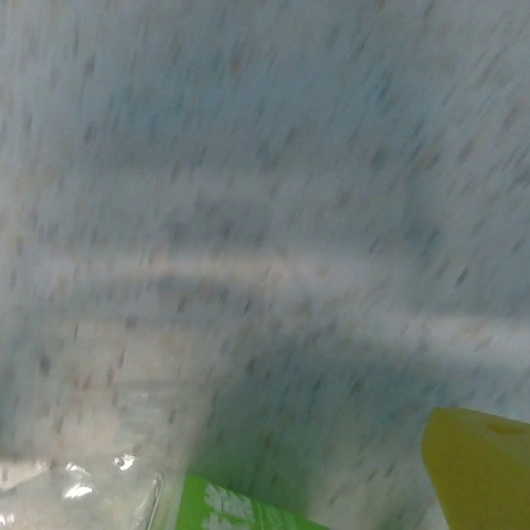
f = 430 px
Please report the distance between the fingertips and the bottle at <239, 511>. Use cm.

3.1 centimetres

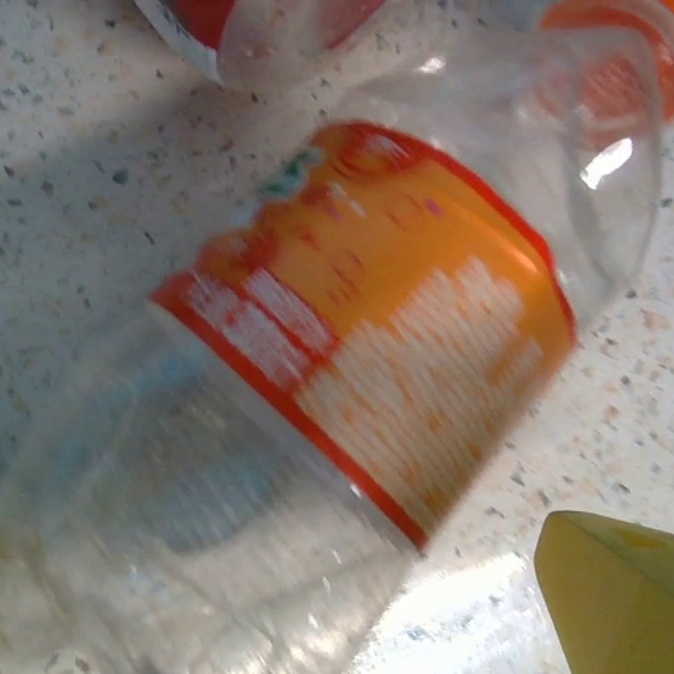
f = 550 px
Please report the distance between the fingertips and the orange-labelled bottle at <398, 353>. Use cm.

4.3 centimetres

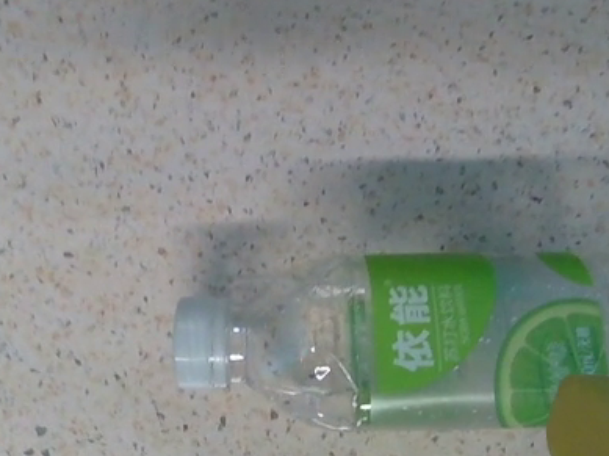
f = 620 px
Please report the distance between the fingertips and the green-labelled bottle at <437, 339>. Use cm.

11.6 centimetres

